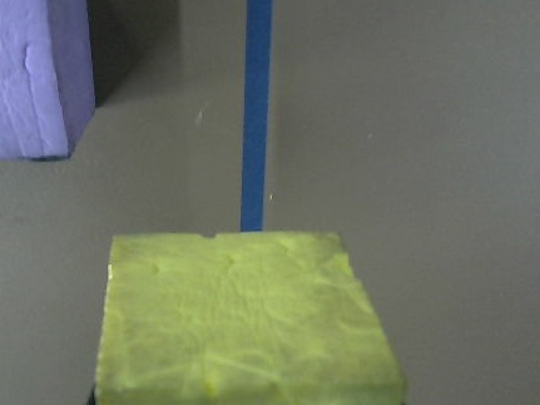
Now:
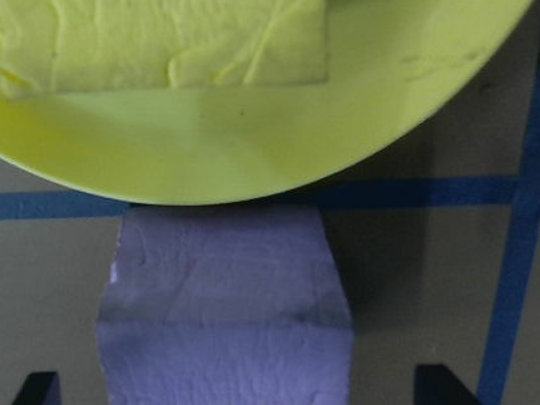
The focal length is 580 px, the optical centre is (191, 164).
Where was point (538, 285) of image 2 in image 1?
[280, 47]
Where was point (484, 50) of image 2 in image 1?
out of view
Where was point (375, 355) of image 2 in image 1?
[150, 120]
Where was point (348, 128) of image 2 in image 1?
out of view
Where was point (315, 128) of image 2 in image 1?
out of view
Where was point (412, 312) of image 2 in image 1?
[177, 74]
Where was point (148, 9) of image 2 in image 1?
out of view
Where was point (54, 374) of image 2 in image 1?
on the gripper
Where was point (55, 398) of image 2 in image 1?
on the gripper
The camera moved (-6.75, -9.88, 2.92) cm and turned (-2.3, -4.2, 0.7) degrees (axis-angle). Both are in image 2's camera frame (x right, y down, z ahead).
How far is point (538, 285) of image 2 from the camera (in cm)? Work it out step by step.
Match in image 1: (280, 47)
Lens distortion: small
With the camera's turn undone = (280, 47) rotated by (2.3, 4.2, -0.7) degrees = (323, 19)
Disparity in y = 19 - 285 = -266 px
Pixels from centre = 19 - 164 = -145 px
Depth = (focal length * move down - pixels from centre * move ahead) / disparity = (580 * (-9.88) - (-145) * 2.92) / (-266) = (-5730.4 - (-423.4)) / (-266) = -5307 / (-266) = 20.0 cm
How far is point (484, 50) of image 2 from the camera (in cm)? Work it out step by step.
Match in image 1: out of view, so can't triangulate
Estimated depth ~ 14.7 cm
